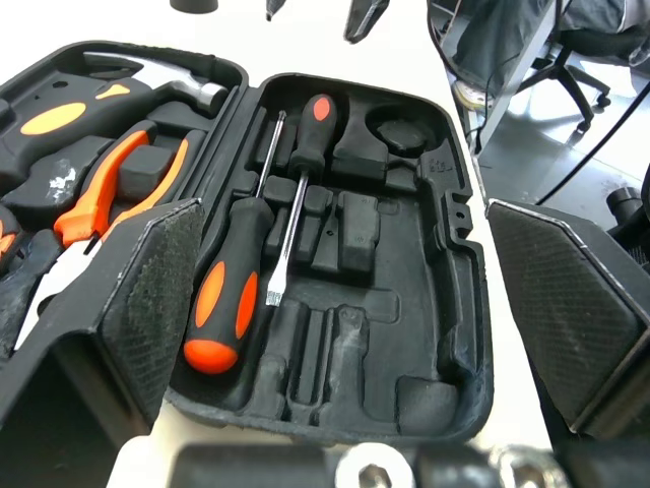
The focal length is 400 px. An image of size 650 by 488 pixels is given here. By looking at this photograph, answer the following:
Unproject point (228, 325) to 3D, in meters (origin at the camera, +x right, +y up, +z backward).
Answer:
(-0.040, -0.035, -0.167)

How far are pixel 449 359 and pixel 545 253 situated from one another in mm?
111

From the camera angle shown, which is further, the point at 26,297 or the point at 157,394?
the point at 26,297

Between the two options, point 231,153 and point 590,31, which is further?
point 590,31

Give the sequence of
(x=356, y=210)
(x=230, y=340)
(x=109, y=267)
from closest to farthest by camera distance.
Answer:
(x=109, y=267)
(x=230, y=340)
(x=356, y=210)

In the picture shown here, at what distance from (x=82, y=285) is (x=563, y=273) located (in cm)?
8.0

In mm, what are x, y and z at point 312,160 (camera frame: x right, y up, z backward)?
(-7, 48, -231)

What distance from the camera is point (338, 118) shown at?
0.286 meters

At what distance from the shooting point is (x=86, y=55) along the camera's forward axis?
0.268m

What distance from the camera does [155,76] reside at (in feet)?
0.867

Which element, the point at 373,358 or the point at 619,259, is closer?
the point at 619,259

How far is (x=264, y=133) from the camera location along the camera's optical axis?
0.262 m

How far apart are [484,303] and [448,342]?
26 millimetres

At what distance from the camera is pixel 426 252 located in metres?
0.229

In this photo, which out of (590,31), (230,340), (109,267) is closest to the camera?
(109,267)

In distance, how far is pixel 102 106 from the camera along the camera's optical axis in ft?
0.773

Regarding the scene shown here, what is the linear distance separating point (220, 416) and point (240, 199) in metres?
0.112

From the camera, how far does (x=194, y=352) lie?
158 millimetres

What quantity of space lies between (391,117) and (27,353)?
27.8cm

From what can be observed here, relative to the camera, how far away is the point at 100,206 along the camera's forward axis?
20.0 cm

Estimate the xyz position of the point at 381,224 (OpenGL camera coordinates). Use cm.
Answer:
(3.5, 1.2, -24.6)

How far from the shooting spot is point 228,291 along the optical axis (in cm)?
17.5

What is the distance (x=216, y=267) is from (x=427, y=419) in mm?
112
